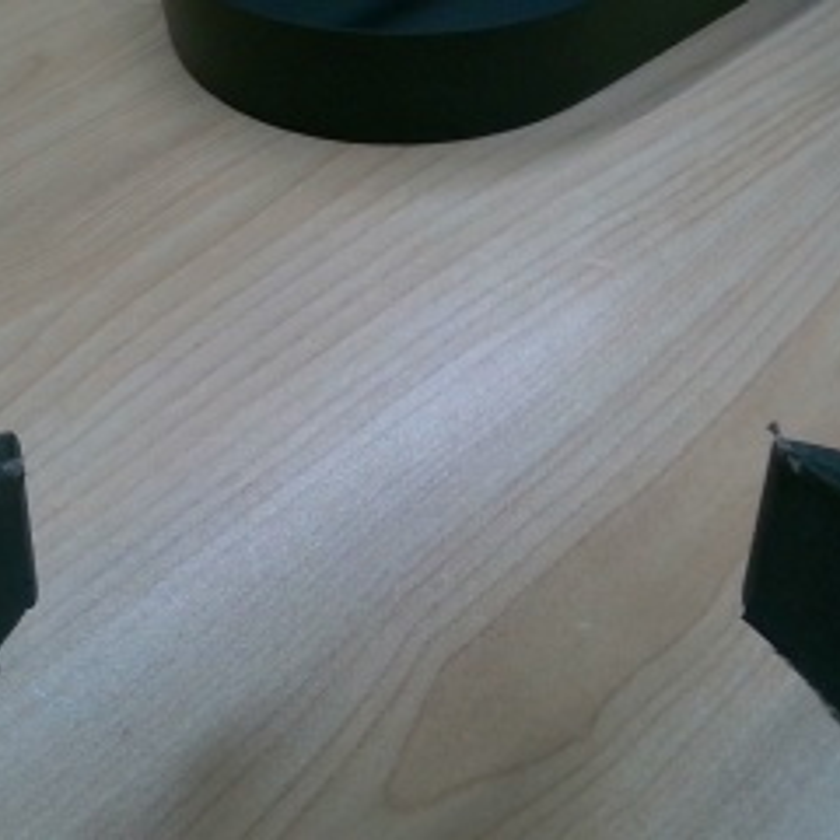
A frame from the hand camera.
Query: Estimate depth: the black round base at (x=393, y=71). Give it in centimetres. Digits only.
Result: 18.4
